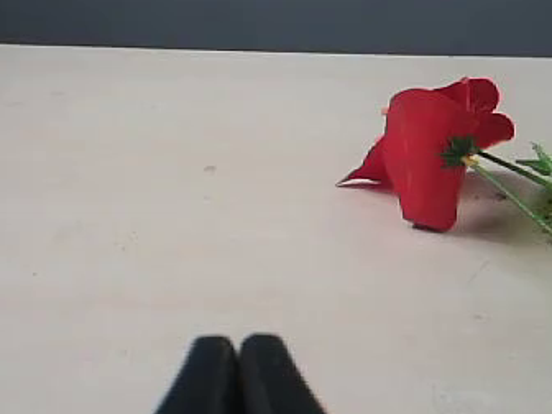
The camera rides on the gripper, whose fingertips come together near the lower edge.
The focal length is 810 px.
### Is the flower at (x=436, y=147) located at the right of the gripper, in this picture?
yes

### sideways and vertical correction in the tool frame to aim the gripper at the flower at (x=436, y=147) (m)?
right 0.110 meters, then down 0.062 meters

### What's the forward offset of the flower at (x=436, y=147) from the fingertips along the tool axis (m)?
about 0.311 meters

